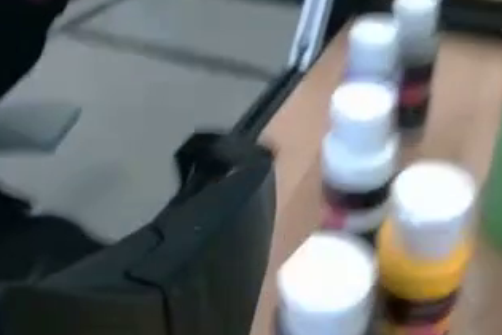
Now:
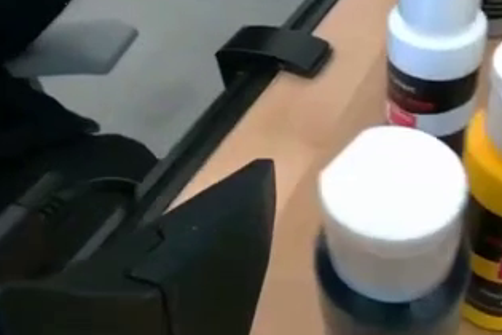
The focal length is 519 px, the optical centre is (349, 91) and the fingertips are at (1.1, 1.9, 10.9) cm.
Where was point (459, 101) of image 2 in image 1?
[378, 201]
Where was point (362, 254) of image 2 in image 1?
[307, 321]
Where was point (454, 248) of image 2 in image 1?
[366, 319]
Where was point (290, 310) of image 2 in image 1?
out of view
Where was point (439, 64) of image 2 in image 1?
[359, 180]
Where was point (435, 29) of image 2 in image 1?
[357, 154]
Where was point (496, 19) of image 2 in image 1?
[411, 129]
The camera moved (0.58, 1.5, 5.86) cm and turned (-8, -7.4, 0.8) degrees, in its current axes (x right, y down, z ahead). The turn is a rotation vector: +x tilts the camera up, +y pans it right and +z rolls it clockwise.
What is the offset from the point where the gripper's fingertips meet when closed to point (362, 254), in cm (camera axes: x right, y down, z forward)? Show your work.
Match in image 1: (307, 321)
Lens distortion: small, but the point shifts too little to triangulate reliably
Depth by eye ≈ 9.1 cm
Right of the camera = (x − centre x) × depth / focal length = (362 − 349) × 9.1 / 519 = 0.2 cm
Down from the camera = (y − centre y) × depth / focal length = (254 − 91) × 9.1 / 519 = 2.9 cm
From the fingertips = (right, down, depth) − fingertips = (0.2, 2.9, 9.1) − (1.1, 1.9, 10.9) = (-0.9, 1.0, -1.8) cm
Would closing now pinch that exact spot? yes
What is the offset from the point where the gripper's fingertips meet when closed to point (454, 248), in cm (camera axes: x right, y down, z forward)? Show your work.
Match in image 1: (366, 319)
Lens distortion: small
Without the rotation = (366, 319) rotated by (8, 7.4, -0.8) degrees = (434, 239)
Disparity in x = 434 − 454 = -20 px
Pixels from centre = 434 − 349 = 85 px
Depth = (focal length × move right − pixels from centre × move ahead) / disparity = (519 × 0.58 − 85 × 5.86) / (-20) = (301.02 − 498.1) / (-20) = -197.08 / (-20) = 9.9 cm
Right of the camera = (x − centre x) × depth / focal length = (454 − 349) × 9.9 / 519 = 2.0 cm
Down from the camera = (y − centre y) × depth / focal length = (248 − 91) × 9.9 / 519 = 3.0 cm
From the fingertips = (right, down, depth) − fingertips = (2.0, 3.0, 9.9) − (1.1, 1.9, 10.9) = (0.9, 1.1, -1.0) cm
Would closing now pinch that exact spot? yes
